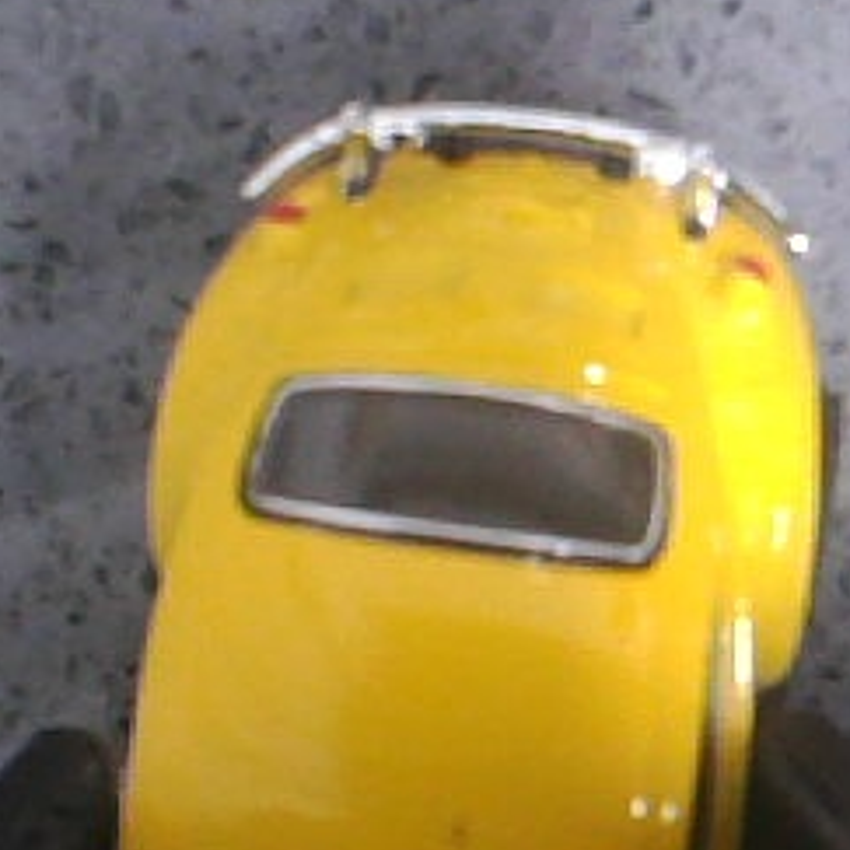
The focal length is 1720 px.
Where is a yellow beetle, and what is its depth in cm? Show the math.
Location: (487, 442)
Opposite edges: (143, 713), (744, 778)
Span in pixels = √((744 − 143)² + (778 − 713)²) = 605 px
True span ≈ 3.5 cm
Depth = focal length × true span / span in pixels = 1720 × 3.5 / 605 = 10.0 cm
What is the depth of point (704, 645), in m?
0.098
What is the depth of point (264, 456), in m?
0.103
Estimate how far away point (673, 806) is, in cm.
9.4
